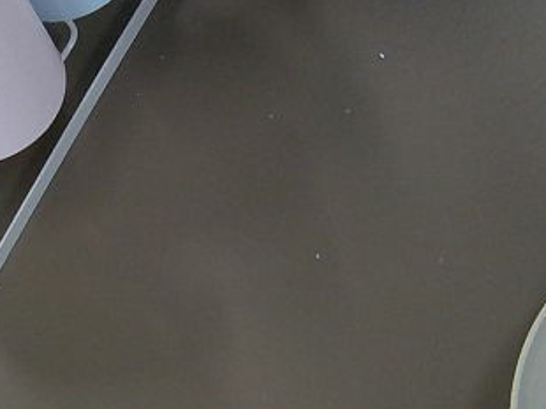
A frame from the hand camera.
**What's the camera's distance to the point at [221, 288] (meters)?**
0.410 m

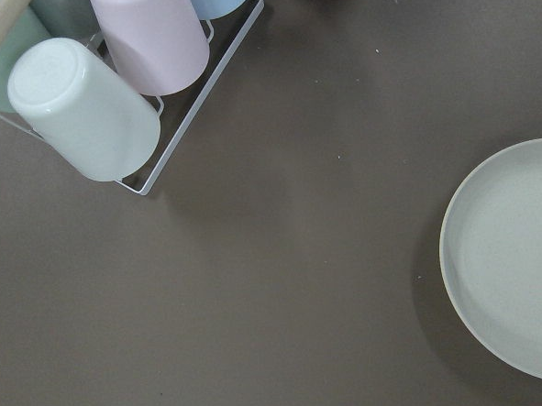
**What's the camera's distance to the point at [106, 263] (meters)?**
0.402 m

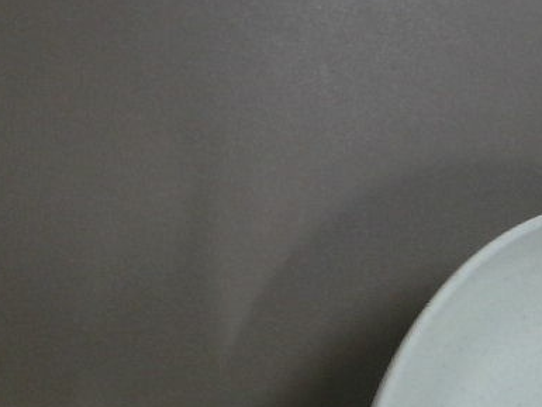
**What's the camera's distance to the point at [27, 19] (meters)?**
0.174 m

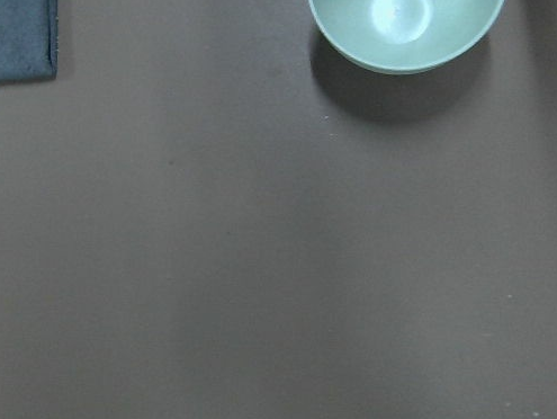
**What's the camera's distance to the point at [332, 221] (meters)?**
0.407 m

